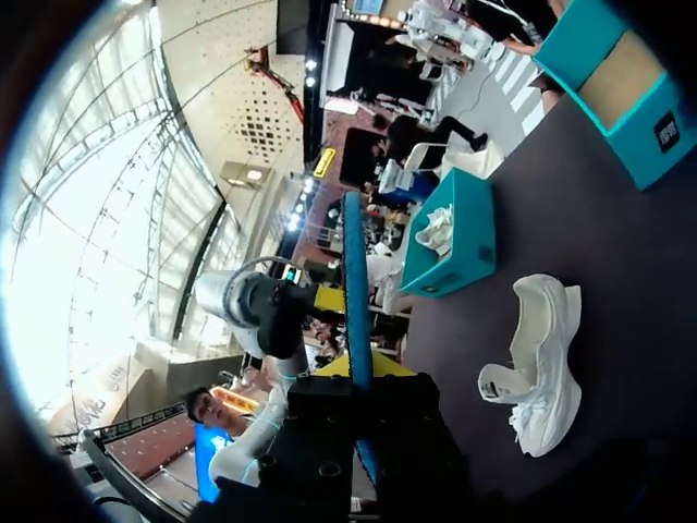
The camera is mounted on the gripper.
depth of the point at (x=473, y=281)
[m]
The point at (x=473, y=281) lies at roughly 0.586 m from the camera.
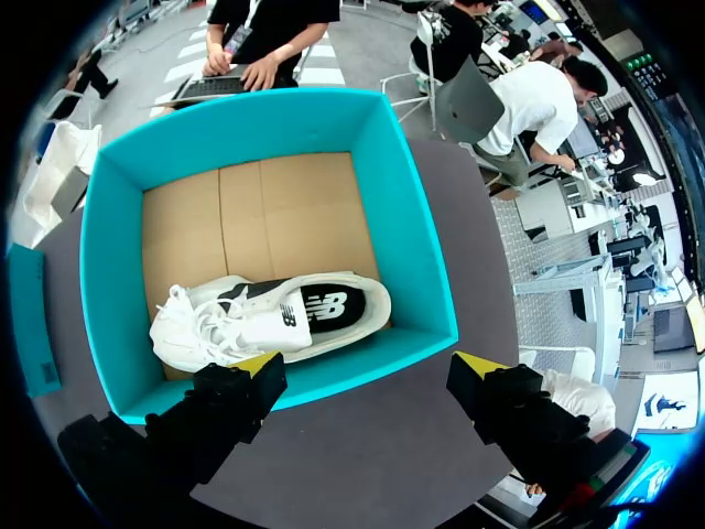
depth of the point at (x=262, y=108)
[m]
The point at (x=262, y=108) lies at roughly 0.191 m from the camera.
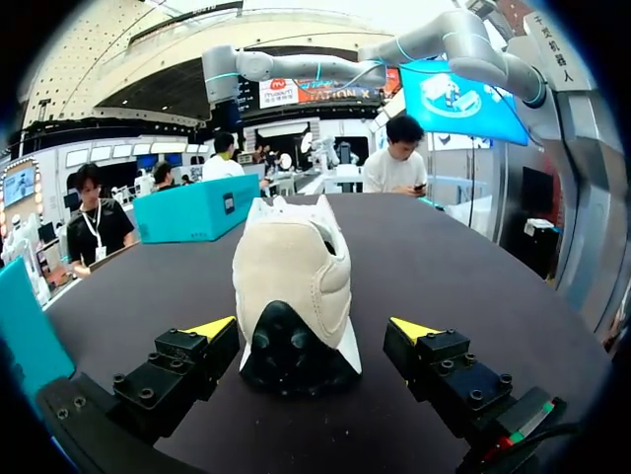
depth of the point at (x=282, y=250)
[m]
The point at (x=282, y=250) lies at roughly 0.100 m from the camera.
